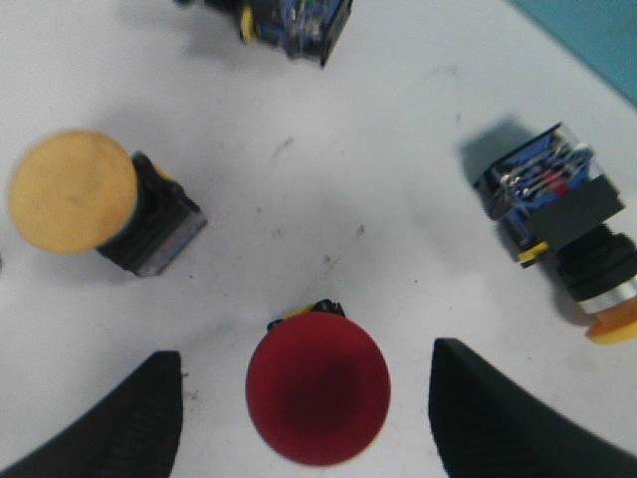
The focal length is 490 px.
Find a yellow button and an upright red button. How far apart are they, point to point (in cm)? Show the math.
Yellow button: pixel (73, 191), depth ~ 14.1 cm
Upright red button: pixel (318, 398), depth ~ 12.8 cm
Gap across the image ~ 8.9 cm
Depth gap = 14.1 - 12.8 = 1.3 cm
Straight-line distance = sqrt(gap across the image**2 + depth gap**2) = sqrt(8.9**2 + 1.3**2) = 9.0 cm
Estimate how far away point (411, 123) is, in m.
0.217
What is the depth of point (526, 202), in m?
0.181
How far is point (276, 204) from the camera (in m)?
0.214
